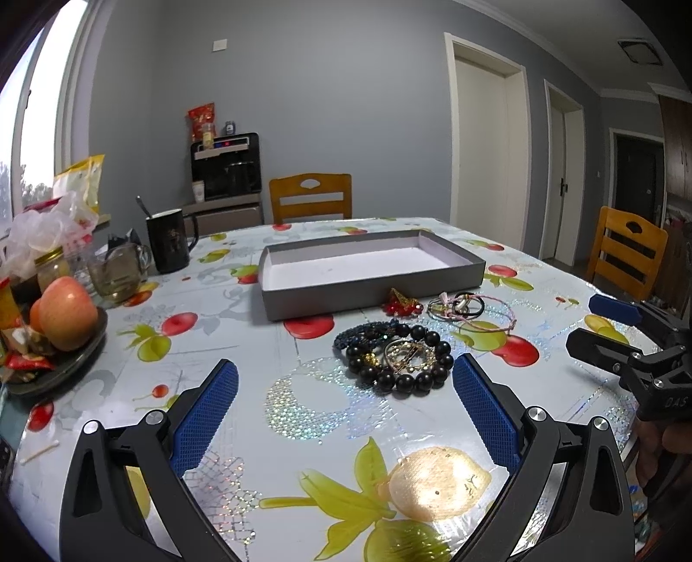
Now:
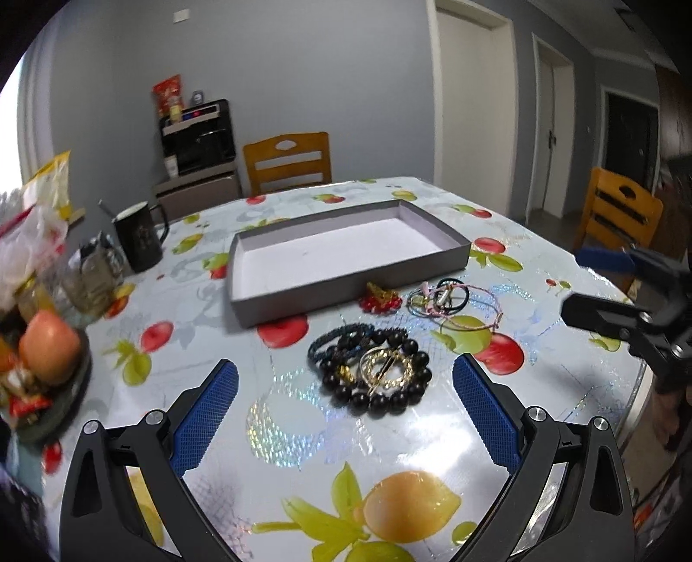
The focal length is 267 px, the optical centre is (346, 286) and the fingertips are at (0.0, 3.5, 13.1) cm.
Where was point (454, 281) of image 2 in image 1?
[471, 294]
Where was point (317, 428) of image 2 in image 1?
[340, 406]
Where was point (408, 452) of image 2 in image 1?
[434, 430]
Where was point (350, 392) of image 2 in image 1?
[376, 373]
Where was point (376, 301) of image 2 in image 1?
[399, 305]
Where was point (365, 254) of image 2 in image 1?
[387, 272]
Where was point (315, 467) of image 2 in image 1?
[337, 441]
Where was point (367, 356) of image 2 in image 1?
[392, 346]
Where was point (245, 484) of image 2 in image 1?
[258, 456]
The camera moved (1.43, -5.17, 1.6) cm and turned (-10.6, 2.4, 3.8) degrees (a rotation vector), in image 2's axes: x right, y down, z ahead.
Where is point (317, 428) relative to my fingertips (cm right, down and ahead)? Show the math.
Same point in image 1: (340, 406)
Lens distortion: too large to triangulate
Depth ~ 17.5 cm
Right of the camera ~ -2.1 cm
Down from the camera ~ 10.4 cm
Offset = (right, down, depth) - fingertips = (-2.1, 10.4, 17.5) - (0.0, 3.5, 13.1) = (-2.1, 6.9, 4.4) cm
Between the fingers? no
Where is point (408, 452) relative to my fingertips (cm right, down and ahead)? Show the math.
Same point in image 1: (434, 430)
Lens distortion: too large to triangulate
Depth ~ 15.3 cm
Right of the camera ~ 4.2 cm
Down from the camera ~ 11.4 cm
Offset = (right, down, depth) - fingertips = (4.2, 11.4, 15.3) - (0.0, 3.5, 13.1) = (4.2, 7.9, 2.2) cm
Between the fingers? no
